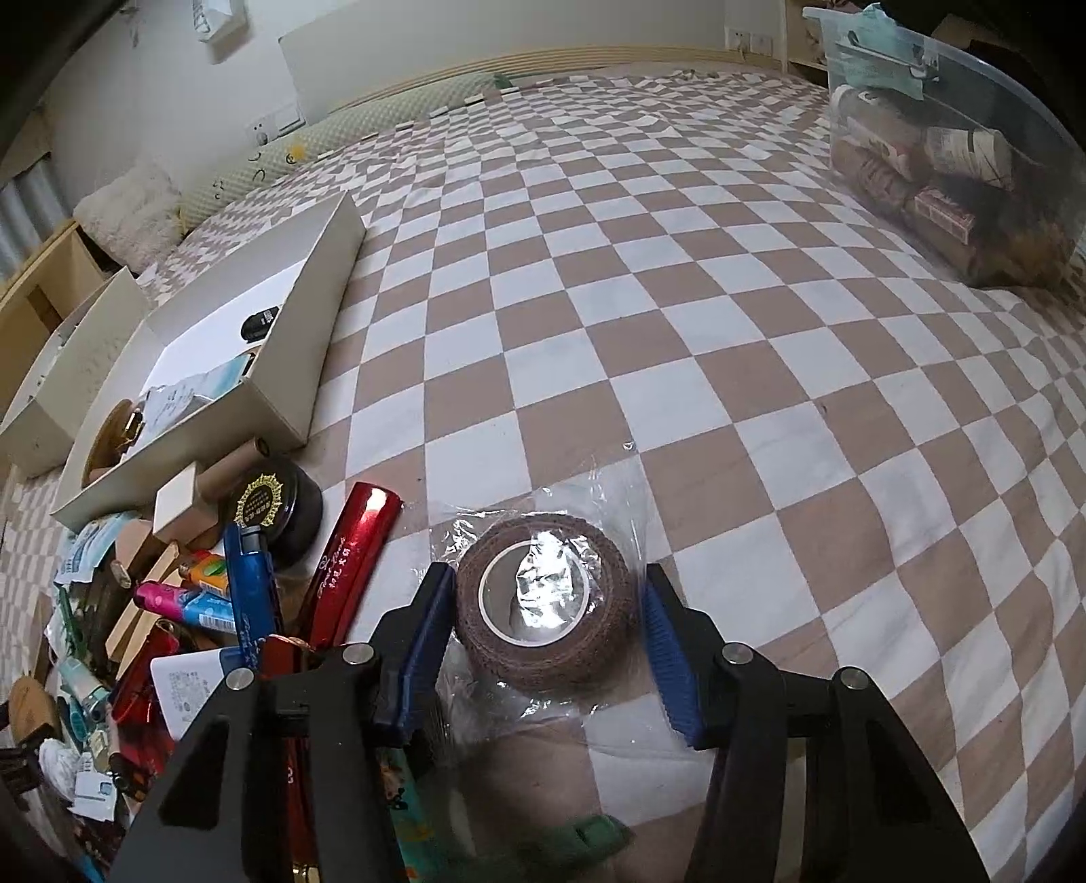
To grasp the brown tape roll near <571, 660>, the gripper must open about 0.046 metres.
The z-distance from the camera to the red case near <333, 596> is 0.130 metres.
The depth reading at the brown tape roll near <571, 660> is 0.093 metres.
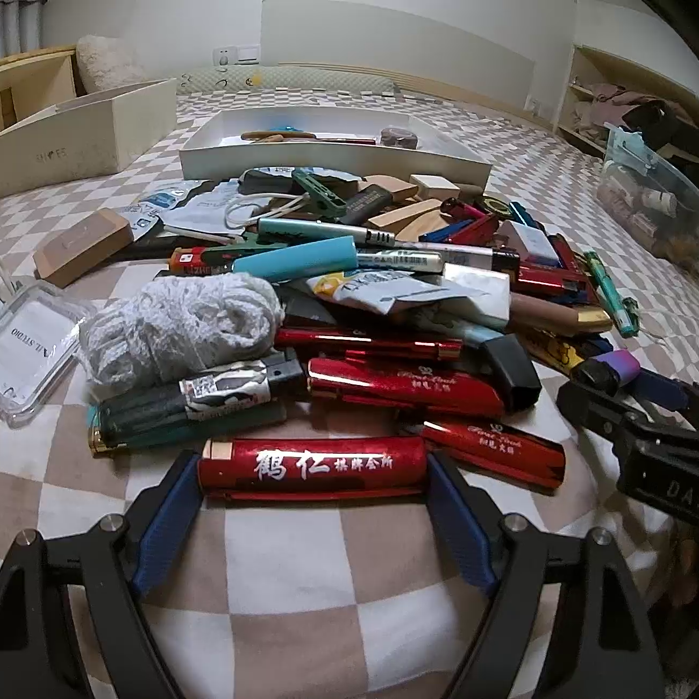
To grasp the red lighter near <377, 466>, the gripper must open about 0.021 metres.
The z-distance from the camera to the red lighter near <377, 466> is 0.105 metres.
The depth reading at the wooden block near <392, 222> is 0.211 metres.
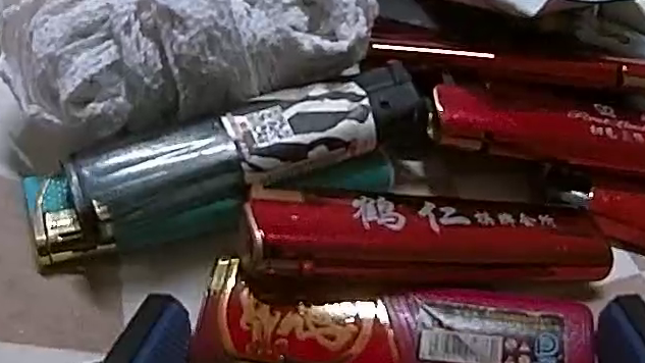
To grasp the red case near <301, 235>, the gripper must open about 0.017 metres.
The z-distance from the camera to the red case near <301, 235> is 0.111 metres.
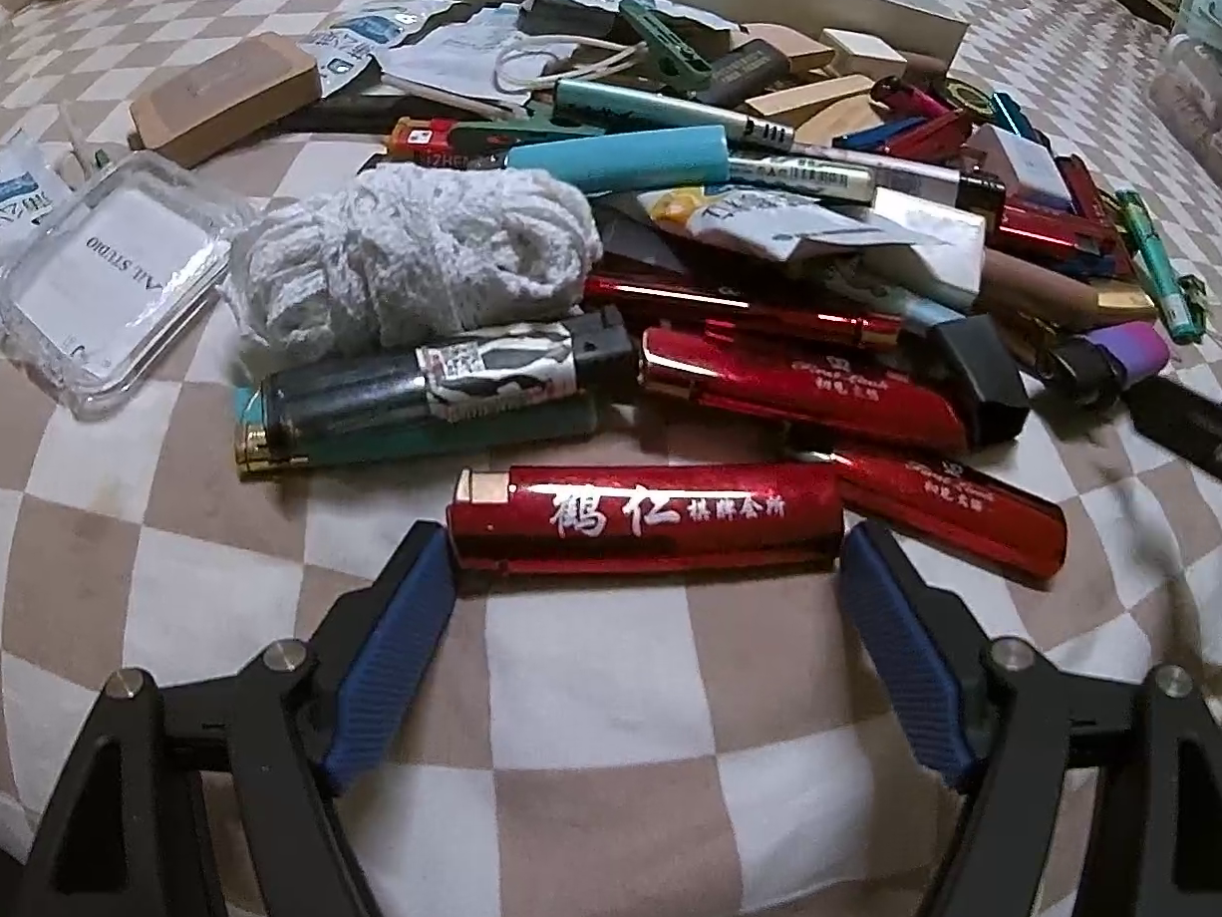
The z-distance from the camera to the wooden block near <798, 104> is 0.231 metres.
